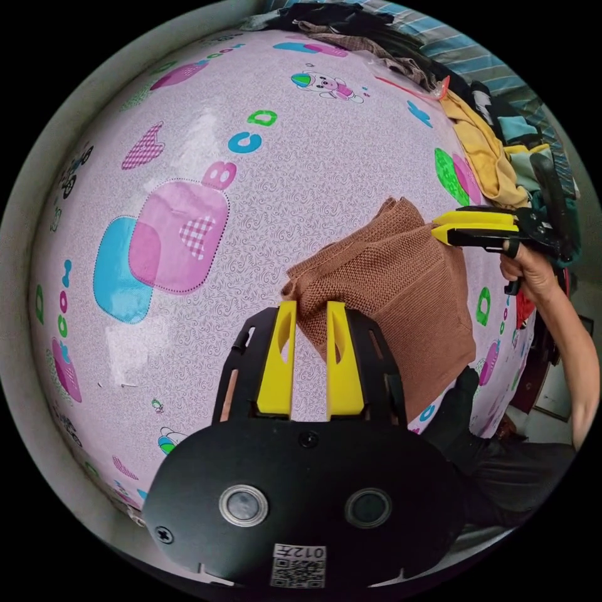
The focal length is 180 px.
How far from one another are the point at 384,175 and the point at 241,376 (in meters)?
0.28

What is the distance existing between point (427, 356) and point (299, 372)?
173 mm

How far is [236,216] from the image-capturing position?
0.542ft

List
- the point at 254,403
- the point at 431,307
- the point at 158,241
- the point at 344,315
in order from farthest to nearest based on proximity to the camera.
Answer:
the point at 431,307 > the point at 158,241 > the point at 344,315 > the point at 254,403

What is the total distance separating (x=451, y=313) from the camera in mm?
190

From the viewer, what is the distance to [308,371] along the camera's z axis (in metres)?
0.20

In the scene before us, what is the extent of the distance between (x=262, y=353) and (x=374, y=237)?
160mm

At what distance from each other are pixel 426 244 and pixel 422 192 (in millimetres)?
114

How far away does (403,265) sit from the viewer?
0.565ft

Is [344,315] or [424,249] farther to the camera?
[424,249]

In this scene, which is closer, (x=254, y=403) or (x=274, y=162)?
(x=254, y=403)

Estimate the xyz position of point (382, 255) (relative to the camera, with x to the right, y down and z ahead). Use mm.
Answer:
(82, -52, 167)

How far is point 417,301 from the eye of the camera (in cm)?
17.4

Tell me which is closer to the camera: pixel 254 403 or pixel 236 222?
pixel 254 403

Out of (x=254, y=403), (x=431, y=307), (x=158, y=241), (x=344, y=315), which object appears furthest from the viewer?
(x=431, y=307)

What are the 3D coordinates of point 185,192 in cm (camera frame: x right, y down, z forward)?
(-13.3, -12.9, 15.0)

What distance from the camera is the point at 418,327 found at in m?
0.18

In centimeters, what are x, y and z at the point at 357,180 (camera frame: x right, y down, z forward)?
(7.0, -15.9, 18.5)

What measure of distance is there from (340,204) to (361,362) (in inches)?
7.07

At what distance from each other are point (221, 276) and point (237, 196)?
0.09 metres

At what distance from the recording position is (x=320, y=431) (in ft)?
0.16

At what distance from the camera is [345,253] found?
0.17 metres

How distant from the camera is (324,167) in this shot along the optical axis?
0.577 ft
